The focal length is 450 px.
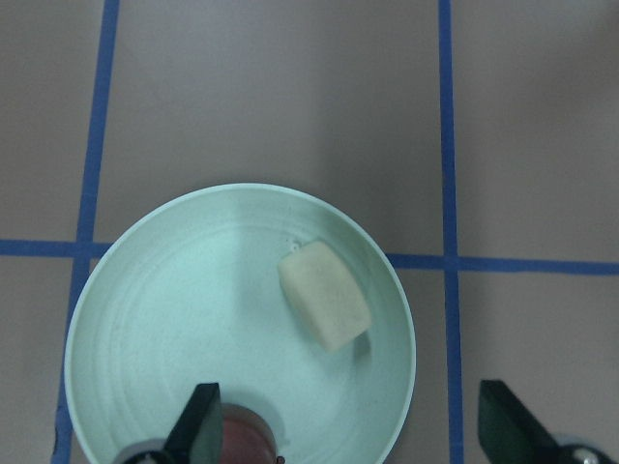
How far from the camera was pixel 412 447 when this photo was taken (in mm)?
288

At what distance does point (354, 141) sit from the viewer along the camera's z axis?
1.029 feet

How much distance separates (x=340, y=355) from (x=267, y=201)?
10.9 cm

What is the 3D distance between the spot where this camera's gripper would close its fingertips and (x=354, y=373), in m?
0.130

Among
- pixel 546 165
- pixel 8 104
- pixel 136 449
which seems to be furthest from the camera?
pixel 546 165

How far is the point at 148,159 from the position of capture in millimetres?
292

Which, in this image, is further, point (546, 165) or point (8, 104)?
point (546, 165)

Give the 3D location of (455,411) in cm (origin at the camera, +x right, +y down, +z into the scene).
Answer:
(9.3, 11.9, 29.5)

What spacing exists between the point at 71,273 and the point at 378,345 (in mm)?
196

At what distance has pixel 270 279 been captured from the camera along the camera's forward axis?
0.289 metres

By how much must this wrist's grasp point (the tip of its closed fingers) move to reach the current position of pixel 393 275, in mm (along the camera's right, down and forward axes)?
(37, -31, 115)

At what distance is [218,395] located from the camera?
14.1 centimetres

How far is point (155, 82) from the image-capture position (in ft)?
0.985

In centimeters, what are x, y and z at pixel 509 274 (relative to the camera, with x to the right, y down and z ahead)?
(13.8, 3.0, 31.5)

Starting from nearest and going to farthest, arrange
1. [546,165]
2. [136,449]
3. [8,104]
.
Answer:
[136,449] < [8,104] < [546,165]

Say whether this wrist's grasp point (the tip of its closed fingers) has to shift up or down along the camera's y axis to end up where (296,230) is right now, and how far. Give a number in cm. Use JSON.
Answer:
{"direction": "up", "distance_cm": 5.9}

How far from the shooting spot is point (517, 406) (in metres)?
0.127

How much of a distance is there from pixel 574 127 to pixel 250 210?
25.4 cm

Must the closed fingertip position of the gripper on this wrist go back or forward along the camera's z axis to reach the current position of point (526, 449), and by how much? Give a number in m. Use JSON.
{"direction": "back", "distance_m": 0.047}

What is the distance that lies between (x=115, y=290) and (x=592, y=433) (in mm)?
328

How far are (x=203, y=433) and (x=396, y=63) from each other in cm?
28.6

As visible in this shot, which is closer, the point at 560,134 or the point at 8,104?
the point at 8,104

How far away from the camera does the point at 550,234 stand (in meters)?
0.324

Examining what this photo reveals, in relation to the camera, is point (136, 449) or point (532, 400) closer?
point (136, 449)

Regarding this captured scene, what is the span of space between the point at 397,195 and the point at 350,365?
0.119 metres

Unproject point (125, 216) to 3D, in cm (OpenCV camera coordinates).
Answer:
(-12.0, -1.0, 28.4)

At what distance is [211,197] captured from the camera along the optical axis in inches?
10.68
